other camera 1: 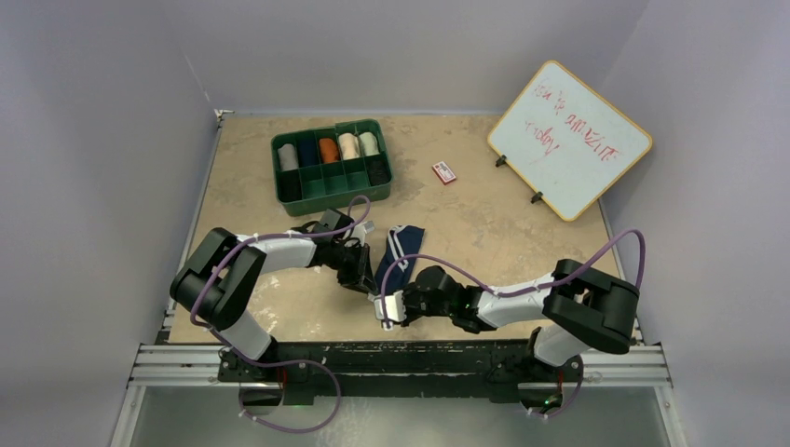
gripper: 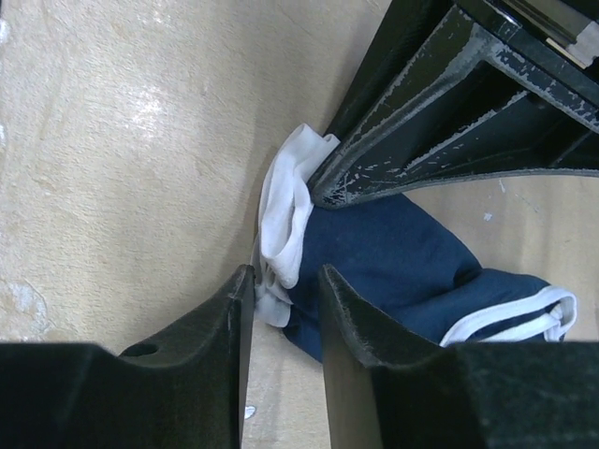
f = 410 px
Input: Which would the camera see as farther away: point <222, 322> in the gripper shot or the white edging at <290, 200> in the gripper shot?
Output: The white edging at <290, 200> in the gripper shot.
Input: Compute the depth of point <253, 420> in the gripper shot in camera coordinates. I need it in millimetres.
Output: Around 159 mm.
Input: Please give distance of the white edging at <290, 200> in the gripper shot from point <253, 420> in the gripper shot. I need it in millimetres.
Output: Around 88 mm.
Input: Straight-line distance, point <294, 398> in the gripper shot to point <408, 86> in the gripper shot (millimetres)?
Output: Around 128 mm.
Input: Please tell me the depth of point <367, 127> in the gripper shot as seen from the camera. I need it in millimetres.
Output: Around 134 mm.
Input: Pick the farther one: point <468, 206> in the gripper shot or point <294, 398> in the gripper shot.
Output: Point <468, 206> in the gripper shot.
